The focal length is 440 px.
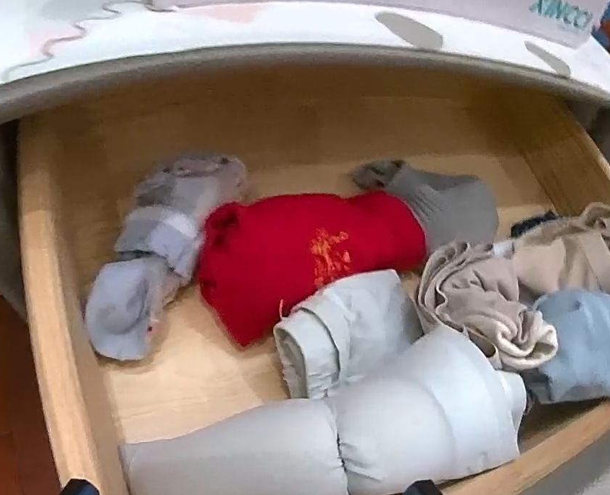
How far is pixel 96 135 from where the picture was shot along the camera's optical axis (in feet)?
0.917

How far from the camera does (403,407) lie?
148 millimetres

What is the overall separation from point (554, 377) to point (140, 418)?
20.0 cm

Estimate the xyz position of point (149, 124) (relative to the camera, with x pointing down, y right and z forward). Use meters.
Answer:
(-0.092, -0.106, 0.295)

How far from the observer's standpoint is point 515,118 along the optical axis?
0.397m

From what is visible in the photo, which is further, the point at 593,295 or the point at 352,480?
the point at 593,295

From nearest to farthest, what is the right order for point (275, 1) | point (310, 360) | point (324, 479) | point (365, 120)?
point (324, 479) < point (275, 1) < point (310, 360) < point (365, 120)

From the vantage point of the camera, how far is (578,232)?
239 millimetres

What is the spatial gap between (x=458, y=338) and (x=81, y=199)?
0.227 metres

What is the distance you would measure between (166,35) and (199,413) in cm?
17.3

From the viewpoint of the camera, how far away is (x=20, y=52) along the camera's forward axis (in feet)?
0.410

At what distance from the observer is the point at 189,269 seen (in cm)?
21.8

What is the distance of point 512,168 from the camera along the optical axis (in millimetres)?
381

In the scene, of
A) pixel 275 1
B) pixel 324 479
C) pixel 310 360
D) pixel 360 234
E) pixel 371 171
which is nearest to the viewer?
pixel 324 479

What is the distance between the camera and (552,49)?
0.233 meters

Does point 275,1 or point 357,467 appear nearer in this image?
point 357,467

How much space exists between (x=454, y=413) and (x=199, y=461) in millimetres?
98

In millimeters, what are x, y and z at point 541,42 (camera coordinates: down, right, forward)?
(-138, 148, 230)

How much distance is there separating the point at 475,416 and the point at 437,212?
0.152m

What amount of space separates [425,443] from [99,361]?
0.160 meters

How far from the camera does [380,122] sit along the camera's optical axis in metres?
0.357

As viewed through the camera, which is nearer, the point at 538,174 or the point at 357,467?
the point at 357,467

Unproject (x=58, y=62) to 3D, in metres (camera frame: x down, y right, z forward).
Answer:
(-0.068, -0.078, 0.124)
